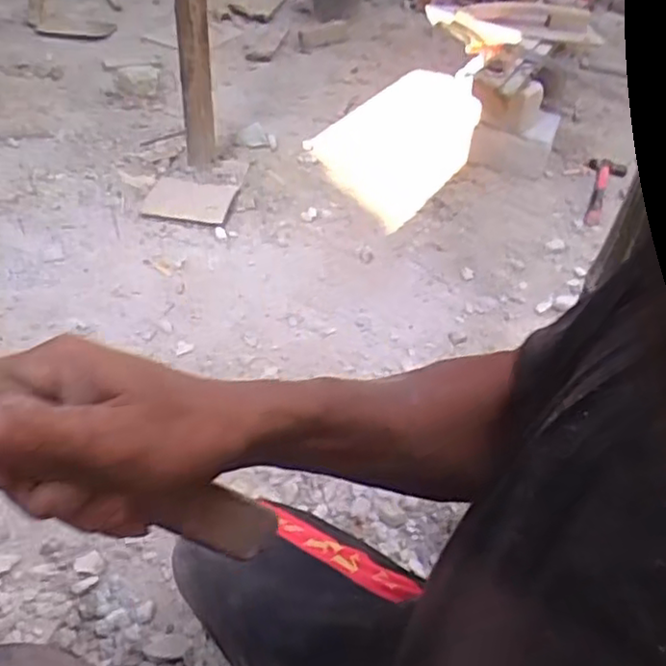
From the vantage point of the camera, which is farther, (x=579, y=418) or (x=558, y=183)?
(x=558, y=183)

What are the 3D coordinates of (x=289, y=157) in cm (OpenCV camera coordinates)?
(-10.3, -41.1, 163.5)

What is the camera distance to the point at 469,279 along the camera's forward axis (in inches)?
54.37

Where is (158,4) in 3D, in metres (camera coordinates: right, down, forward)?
(-0.591, -1.111, 2.361)

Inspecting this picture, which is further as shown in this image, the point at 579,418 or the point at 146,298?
the point at 146,298

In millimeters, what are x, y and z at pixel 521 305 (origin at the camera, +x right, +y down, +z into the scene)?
(360, -52, 1336)

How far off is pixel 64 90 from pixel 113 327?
0.88m

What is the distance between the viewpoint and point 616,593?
0.20m

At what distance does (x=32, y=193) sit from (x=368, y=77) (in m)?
1.00

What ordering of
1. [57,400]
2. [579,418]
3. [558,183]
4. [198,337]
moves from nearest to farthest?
[57,400], [579,418], [198,337], [558,183]

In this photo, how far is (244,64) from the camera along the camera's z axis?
1.96m

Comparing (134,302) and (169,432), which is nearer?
(169,432)

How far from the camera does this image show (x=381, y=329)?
125.3cm

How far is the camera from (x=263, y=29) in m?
2.20

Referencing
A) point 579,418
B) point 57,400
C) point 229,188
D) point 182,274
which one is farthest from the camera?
point 229,188

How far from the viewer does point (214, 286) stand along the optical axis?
4.245ft

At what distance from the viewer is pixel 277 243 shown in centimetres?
140.1

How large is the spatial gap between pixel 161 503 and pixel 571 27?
1.81 metres

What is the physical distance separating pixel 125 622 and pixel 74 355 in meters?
0.64

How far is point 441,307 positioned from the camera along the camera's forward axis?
1.31m

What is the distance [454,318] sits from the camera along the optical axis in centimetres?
130.1

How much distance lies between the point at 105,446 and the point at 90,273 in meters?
1.09

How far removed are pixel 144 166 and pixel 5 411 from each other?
1374mm
